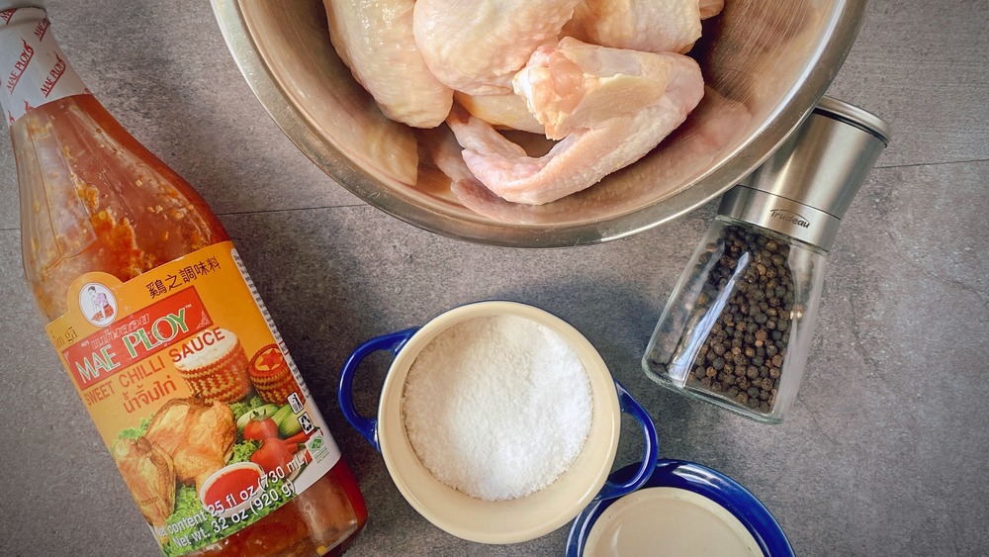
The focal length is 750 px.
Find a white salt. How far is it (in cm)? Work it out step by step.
Pixel: (497, 407)
Endpoints: (403, 413), (590, 401)
Size in the image = √((590 - 403)² + (413 - 401)²) = 187 px
Real size ≈ 8.5 cm
Depth = focal length · real size / size in the image = 750 · 8.5 / 187 = 34.1 cm
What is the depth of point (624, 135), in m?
0.238
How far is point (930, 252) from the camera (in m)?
0.344
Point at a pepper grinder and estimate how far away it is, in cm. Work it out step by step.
Pixel: (766, 269)
Endpoints: (698, 397), (850, 106)
Size in the image = √((850 - 698)² + (397 - 106)²) = 328 px
Real size ≈ 14.1 cm
Depth = focal length · real size / size in the image = 750 · 14.1 / 328 = 32.2 cm
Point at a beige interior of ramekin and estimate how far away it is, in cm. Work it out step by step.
Pixel: (520, 509)
Endpoints: (382, 449), (617, 441)
Size in the image = √((617 - 382)² + (449 - 441)²) = 235 px
Real size ≈ 10.2 cm
Depth = focal length · real size / size in the image = 750 · 10.2 / 235 = 32.6 cm
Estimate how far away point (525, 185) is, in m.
0.240
